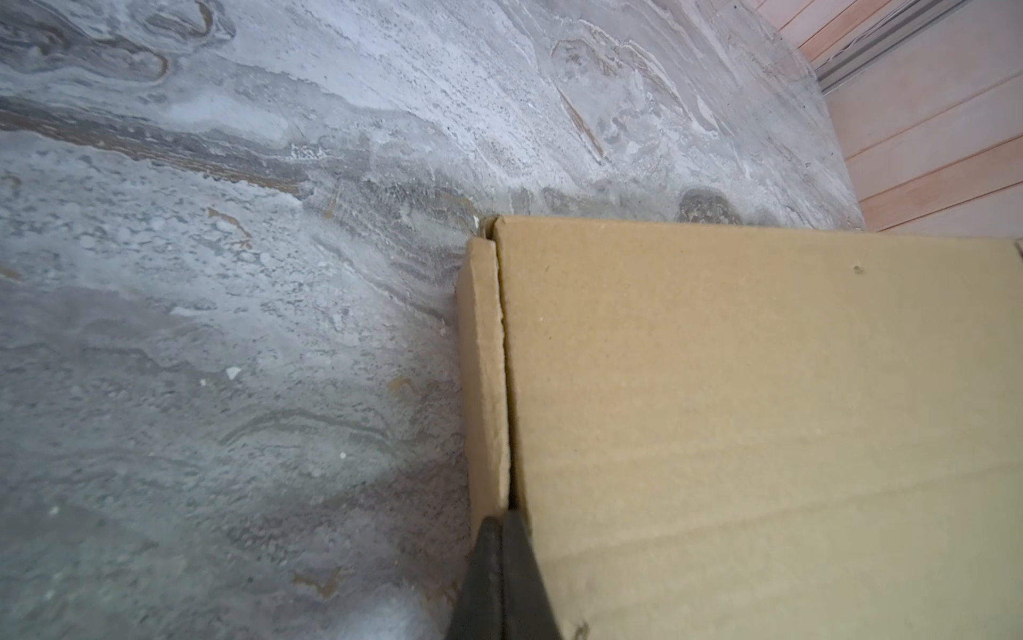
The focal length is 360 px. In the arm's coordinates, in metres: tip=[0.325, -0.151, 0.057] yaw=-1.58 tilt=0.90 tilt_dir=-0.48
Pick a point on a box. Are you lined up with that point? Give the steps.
Box: pixel (744, 401)
Where the gripper would land if it went straight down: (434, 513)
Gap right in the picture ≈ 0.091 m
Gap up in the picture ≈ 0.036 m
Picture right, in the arm's axes = (cos(yaw), sin(yaw)) = (cos(-1.58), sin(-1.58)) = (-0.009, -1.000)
Picture up, in the arm's axes = (-sin(yaw), cos(yaw)) = (1.000, -0.009)
Move = gap right * picture right + gap up * picture up = 0.091 * (-0.009, -1.000) + 0.036 * (1.000, -0.009) = (0.035, -0.091) m
Target = tip + move = (0.325, -0.151) + (0.035, -0.091) = (0.360, -0.242) m
Length of the move = sqrt(0.035^2 + (-0.091)^2) = 0.097 m
Lined up (within 0.02 m)? 0.097 >= 0.02, so no
